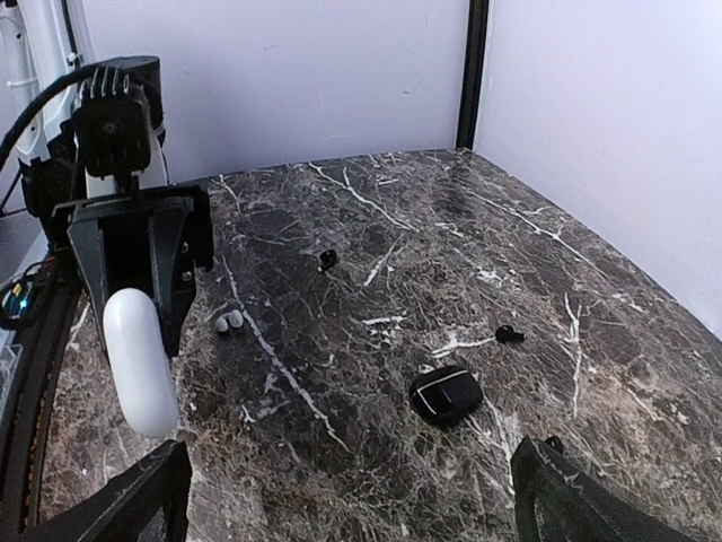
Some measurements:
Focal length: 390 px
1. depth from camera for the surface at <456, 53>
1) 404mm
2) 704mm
2)
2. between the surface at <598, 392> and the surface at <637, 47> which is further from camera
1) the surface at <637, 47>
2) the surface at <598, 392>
1)
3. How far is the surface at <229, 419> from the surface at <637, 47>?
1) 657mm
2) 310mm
1)
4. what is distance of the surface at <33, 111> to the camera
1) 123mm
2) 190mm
1)
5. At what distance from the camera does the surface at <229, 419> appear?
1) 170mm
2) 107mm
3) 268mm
3)
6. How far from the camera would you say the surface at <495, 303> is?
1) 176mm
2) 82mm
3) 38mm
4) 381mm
4)
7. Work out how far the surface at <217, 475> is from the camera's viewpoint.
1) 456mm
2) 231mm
2)
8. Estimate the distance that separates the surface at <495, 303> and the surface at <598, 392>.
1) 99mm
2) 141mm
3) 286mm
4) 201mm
2)
